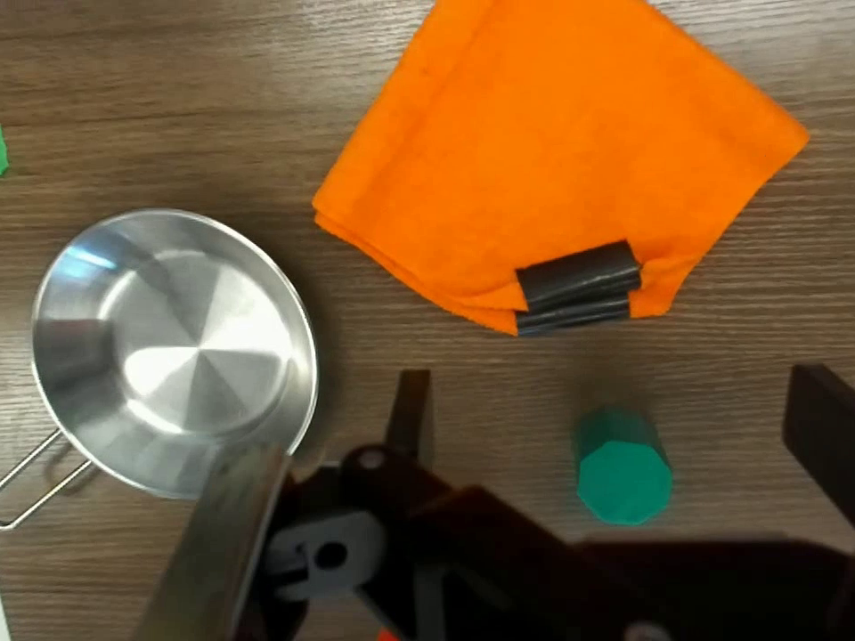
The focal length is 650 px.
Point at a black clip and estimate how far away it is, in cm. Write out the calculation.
Position in the image: (580, 286)
Opposite edges: (524, 297), (639, 277)
Size in the image = sqrt((639 - 524)**2 + (297 - 277)**2) = 117 px
True size ~ 5.0 cm
Distance from the camera = focal length * true size / size in the image = 650 * 5.0 / 117 = 27.8 cm
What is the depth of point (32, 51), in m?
0.30
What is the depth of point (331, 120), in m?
0.30
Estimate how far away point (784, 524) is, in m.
0.32
